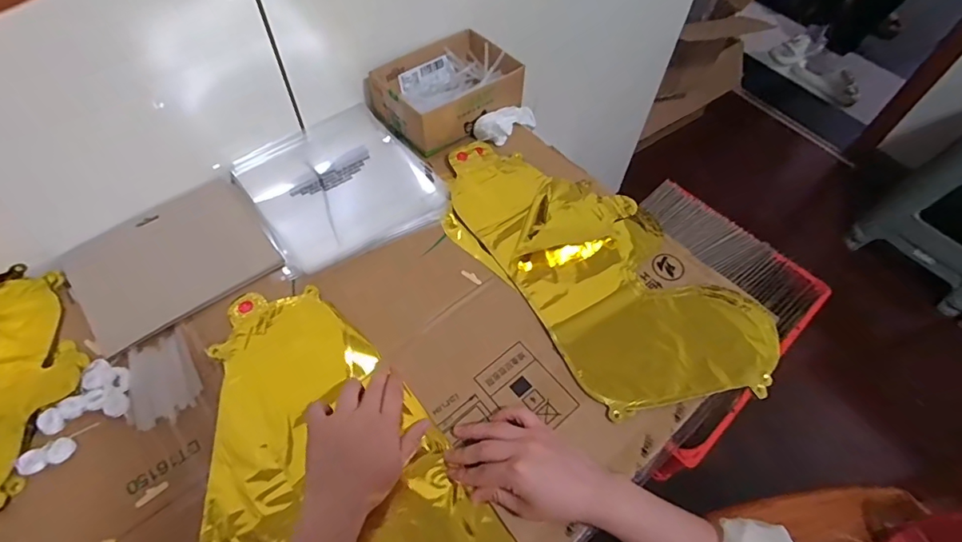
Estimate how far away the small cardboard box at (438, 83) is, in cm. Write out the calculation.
Opposite edges: (386, 126), (513, 57)
Actual span ~ 20.3 cm
Span in pixels = sqrt((513 - 386)**2 + (126 - 57)**2) = 145 px
Focal length ~ 490 px
Depth = focal length * actual span / span in pixels = 490 * 20.3 / 145 = 68.6 cm
